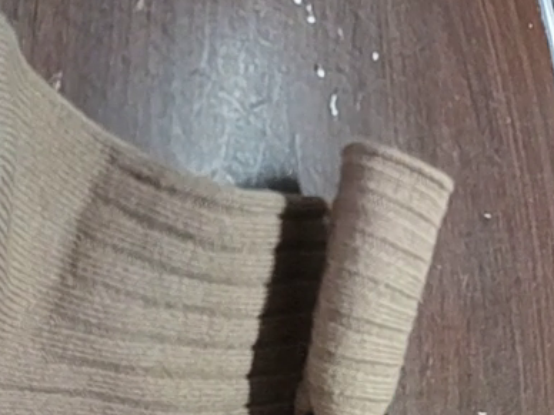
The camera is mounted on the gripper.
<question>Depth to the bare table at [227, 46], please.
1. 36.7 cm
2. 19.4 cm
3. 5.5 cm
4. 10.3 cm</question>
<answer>4</answer>
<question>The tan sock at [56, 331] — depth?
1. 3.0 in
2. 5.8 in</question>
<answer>1</answer>
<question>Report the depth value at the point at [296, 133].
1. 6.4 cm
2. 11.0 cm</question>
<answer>2</answer>
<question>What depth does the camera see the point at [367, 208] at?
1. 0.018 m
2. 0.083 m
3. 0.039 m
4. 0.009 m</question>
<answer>2</answer>
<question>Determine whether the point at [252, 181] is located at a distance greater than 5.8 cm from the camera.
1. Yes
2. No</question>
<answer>1</answer>
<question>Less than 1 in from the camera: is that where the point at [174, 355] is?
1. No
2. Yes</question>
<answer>1</answer>
